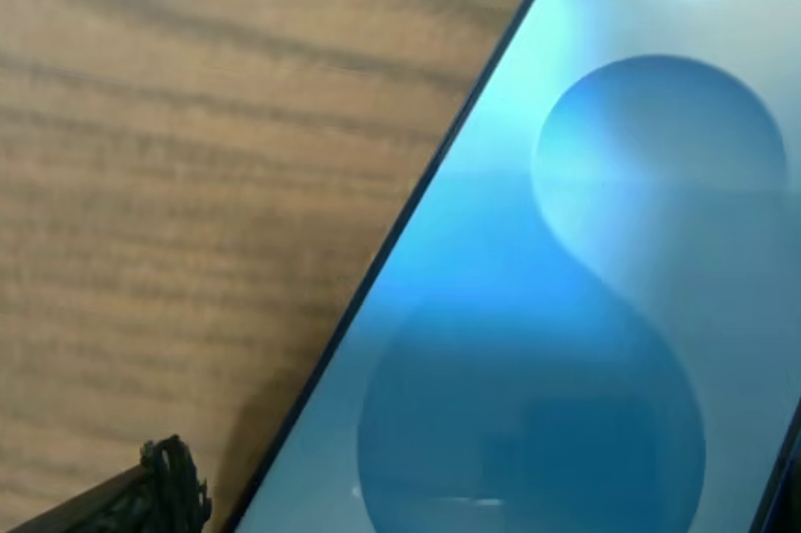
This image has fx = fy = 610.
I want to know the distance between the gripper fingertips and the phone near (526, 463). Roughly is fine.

About 1 cm.

